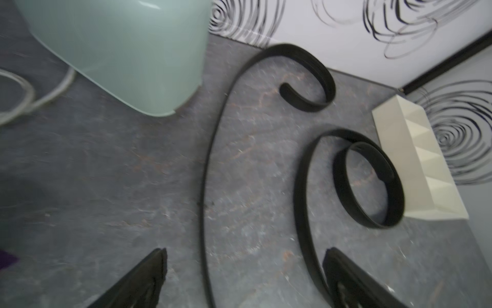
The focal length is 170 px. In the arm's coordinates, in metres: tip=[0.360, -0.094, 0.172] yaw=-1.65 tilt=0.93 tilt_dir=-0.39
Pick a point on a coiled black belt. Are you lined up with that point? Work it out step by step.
Coiled black belt: pixel (362, 145)
Going straight down, the gripper lands at: (199, 242)
Error right in the picture ≈ 0.362 m
Error up in the picture ≈ 0.190 m
Picture right, in the arm's axes = (cos(yaw), sin(yaw)) = (cos(-1.65), sin(-1.65)) = (-0.079, -0.997)
Picture up, in the arm's axes = (-sin(yaw), cos(yaw)) = (0.997, -0.079)
Move = error right × picture right + error up × picture up = 0.362 × (-0.079, -0.997) + 0.190 × (0.997, -0.079) = (0.161, -0.376) m
New position = tip + move = (0.360, -0.094) + (0.161, -0.376) = (0.521, -0.470) m
Distance to move = √(0.161² + (-0.376)²) = 0.409 m
Lined up (within 0.02 m)? 0.409 ≥ 0.02, so no
